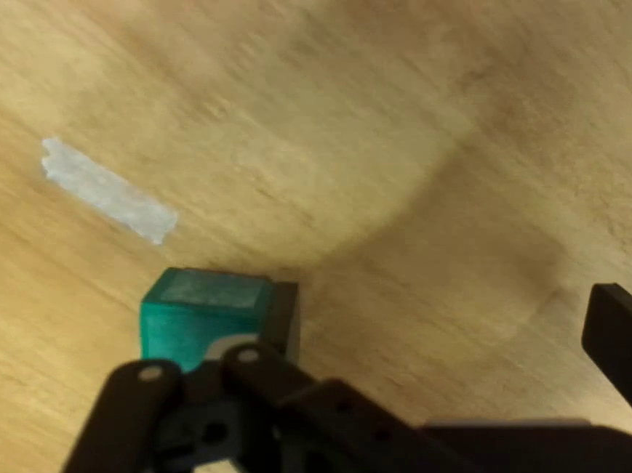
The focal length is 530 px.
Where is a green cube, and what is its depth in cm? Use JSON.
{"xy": [191, 322], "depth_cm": 14.3}
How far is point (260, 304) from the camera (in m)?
0.148
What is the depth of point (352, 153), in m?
0.152
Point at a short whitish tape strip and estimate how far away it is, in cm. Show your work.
Location: (108, 191)
Edges: (93, 208), (115, 173)
Span in pixels = sqrt((115 - 93)^2 + (208 - 173)^2) = 41 px
True span ≈ 1.3 cm
Distance from the camera = focal length * true span / span in pixels = 530 * 1.3 / 41 = 16.8 cm
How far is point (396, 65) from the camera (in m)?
0.143
